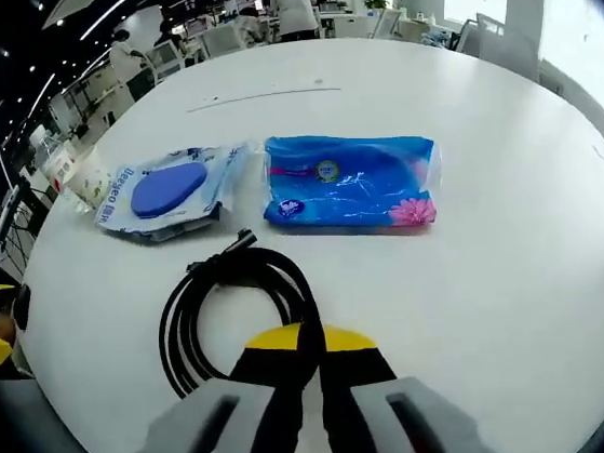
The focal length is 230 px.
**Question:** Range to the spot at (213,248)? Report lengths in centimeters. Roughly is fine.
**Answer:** 17 centimeters.

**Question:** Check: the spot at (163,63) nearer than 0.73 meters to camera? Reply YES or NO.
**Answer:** NO

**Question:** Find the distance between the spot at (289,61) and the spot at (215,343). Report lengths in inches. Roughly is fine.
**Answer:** Somewhere around 24 inches.

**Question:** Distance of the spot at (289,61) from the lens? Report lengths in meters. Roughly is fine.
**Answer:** About 0.47 meters.

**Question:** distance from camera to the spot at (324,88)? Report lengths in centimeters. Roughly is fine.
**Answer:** About 33 centimeters from the camera.

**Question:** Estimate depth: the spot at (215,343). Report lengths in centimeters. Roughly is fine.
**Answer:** The camera is 13 centimeters from the spot at (215,343).

